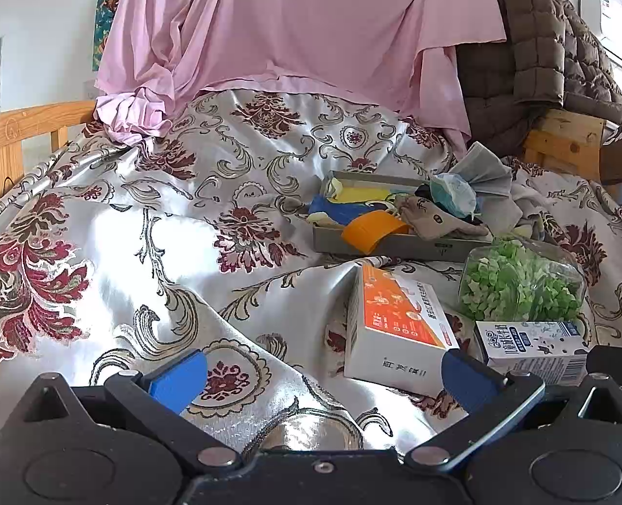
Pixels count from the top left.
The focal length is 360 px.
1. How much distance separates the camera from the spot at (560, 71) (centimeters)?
63.8 cm
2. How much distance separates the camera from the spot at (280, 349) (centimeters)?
27.2 cm
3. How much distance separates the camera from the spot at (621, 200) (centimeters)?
51.7 cm
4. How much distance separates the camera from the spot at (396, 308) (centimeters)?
27.7 cm
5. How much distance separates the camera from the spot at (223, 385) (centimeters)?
21.2 cm
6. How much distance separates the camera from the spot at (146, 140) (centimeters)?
66.2 cm
